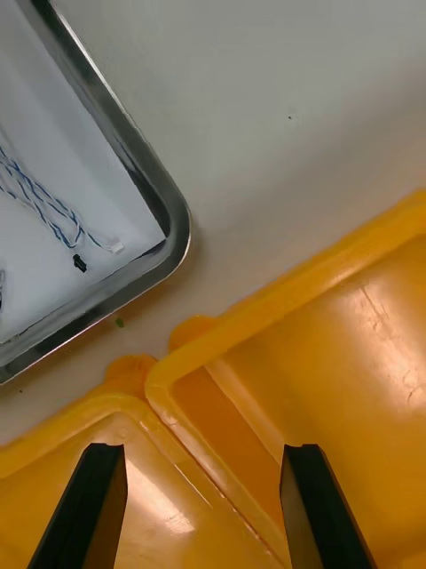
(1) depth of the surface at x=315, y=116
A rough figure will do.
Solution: 23 cm
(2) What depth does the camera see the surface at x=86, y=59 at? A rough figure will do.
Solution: 19 cm
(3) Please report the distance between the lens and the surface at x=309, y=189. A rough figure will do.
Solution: 24 cm
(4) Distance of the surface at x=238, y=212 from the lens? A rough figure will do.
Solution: 25 cm
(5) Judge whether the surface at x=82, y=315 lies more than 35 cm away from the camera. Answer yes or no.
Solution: no
